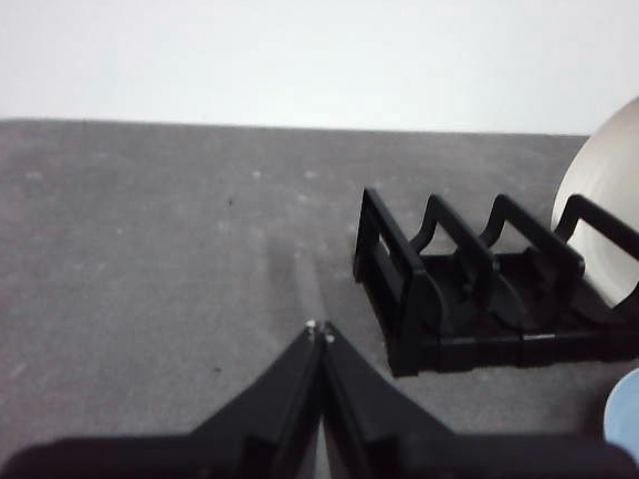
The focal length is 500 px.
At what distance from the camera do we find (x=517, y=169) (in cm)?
66.6

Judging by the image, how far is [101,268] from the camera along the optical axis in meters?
0.39

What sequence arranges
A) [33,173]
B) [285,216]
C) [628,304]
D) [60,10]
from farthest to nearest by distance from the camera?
[60,10] > [33,173] > [285,216] > [628,304]

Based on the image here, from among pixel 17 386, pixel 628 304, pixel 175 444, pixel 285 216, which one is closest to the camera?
pixel 175 444

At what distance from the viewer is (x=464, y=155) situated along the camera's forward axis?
0.70m

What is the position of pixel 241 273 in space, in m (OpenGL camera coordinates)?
(-0.062, -0.027, -0.398)

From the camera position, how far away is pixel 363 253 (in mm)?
392

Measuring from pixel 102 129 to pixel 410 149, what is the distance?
16.81 inches

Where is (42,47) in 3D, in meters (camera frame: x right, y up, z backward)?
(-0.374, 0.260, -0.681)

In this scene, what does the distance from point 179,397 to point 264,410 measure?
0.716ft

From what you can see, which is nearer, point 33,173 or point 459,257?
point 459,257

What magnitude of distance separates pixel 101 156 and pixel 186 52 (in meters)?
0.21

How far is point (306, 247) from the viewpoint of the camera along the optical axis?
1.459 feet

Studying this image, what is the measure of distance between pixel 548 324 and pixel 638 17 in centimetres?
65.8

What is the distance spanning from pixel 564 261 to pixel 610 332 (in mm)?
63

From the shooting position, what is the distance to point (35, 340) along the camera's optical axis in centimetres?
31.6

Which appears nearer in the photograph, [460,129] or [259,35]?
[259,35]

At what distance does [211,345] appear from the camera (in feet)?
1.06

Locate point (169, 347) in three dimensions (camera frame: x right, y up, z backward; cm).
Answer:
(-9.5, -6.9, -31.8)

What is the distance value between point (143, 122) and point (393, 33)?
15.12 inches

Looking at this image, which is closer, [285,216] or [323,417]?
[323,417]

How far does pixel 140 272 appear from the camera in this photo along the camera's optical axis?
38.8 centimetres

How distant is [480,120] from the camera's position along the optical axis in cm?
80.1
